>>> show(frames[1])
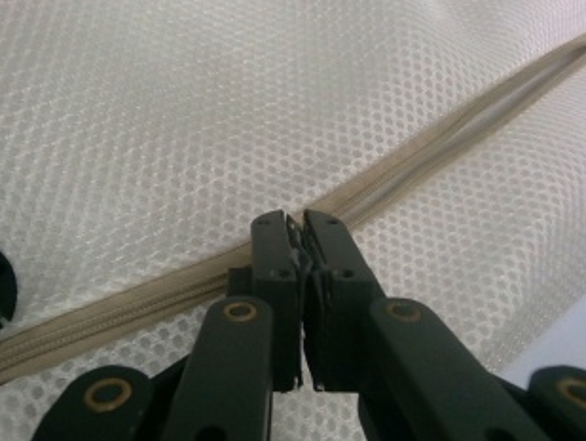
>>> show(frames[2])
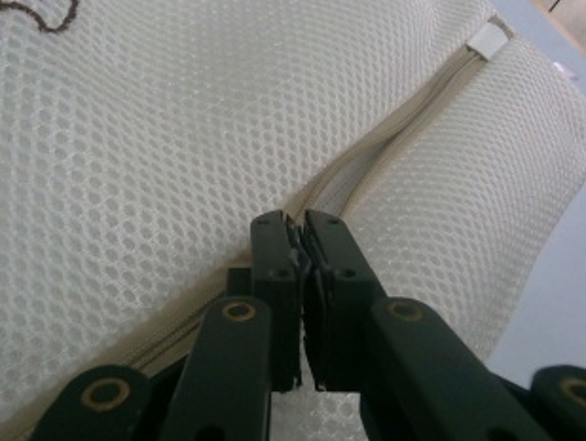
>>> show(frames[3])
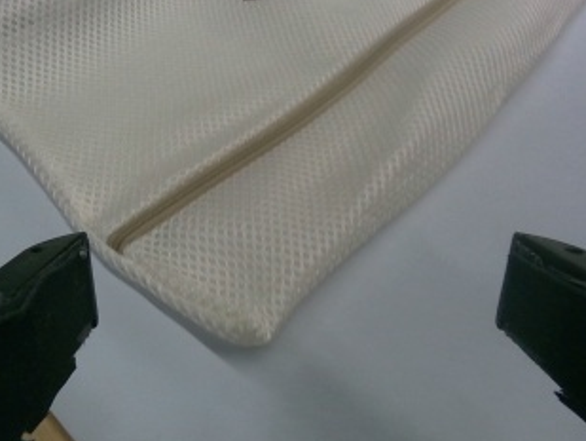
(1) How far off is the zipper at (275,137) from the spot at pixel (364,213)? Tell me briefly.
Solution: roughly 0.057m
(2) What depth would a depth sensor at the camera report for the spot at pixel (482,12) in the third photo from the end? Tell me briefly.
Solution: 0.186m from the camera.
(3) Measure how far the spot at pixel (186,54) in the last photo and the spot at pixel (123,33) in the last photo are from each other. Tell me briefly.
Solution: Roughly 0.041m.
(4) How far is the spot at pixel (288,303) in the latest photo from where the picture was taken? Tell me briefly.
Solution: It's 0.155m away.
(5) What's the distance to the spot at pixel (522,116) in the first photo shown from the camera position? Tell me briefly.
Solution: Estimated at 0.170m.
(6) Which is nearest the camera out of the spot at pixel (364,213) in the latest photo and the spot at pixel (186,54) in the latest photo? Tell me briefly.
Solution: That's the spot at pixel (364,213) in the latest photo.
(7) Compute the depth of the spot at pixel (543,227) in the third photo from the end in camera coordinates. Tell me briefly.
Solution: Approximately 0.130m.
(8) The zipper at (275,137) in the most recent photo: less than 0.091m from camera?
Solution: no
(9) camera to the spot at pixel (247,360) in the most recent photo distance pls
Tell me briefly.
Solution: The depth is 0.149m.
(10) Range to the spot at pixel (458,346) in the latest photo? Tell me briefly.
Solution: I'd say 0.157m.
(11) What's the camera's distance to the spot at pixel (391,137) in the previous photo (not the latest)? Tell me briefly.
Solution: Its depth is about 0.146m.
